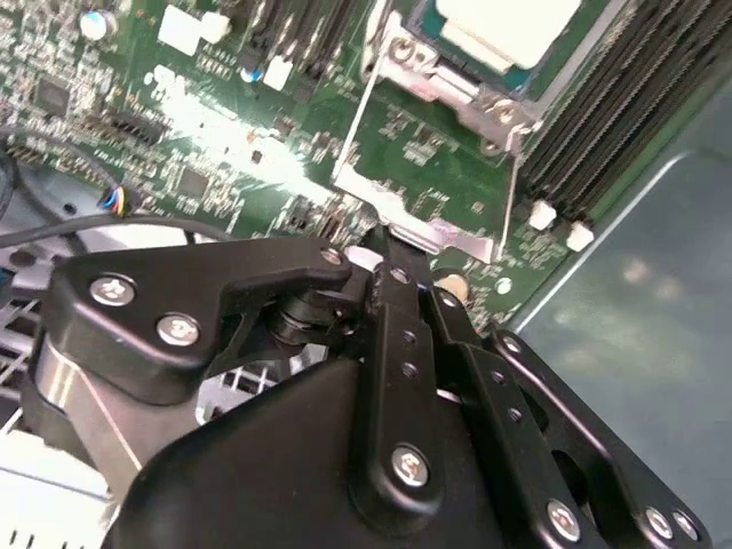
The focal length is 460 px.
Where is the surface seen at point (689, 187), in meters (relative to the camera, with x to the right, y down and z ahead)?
(0.124, -0.033, 0.171)

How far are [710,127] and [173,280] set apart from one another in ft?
0.646

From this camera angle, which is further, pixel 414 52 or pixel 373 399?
pixel 414 52

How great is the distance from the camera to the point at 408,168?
0.618 ft

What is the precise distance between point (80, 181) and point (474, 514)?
197 millimetres

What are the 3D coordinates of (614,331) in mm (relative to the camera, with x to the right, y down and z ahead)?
(124, 29, 222)

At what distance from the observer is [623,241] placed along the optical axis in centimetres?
19.4

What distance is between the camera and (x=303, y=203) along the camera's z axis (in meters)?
0.195

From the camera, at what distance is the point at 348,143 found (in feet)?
0.588

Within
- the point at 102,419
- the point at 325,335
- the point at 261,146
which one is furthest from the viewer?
the point at 261,146

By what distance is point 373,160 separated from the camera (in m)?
0.186

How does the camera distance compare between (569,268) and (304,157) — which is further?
(569,268)

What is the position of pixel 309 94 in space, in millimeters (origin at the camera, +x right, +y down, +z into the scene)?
(-19, -61, 155)

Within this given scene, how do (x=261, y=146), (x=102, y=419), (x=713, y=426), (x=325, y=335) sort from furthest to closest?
(x=713, y=426)
(x=261, y=146)
(x=325, y=335)
(x=102, y=419)

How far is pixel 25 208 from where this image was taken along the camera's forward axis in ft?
0.626

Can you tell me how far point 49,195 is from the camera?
0.670ft

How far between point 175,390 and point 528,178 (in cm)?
16.2

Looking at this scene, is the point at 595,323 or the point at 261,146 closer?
the point at 261,146

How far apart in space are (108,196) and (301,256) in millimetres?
110

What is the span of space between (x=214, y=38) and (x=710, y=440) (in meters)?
0.335

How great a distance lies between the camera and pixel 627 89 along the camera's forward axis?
0.561 ft

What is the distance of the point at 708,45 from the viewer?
0.164 meters

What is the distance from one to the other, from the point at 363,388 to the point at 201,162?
0.466 ft
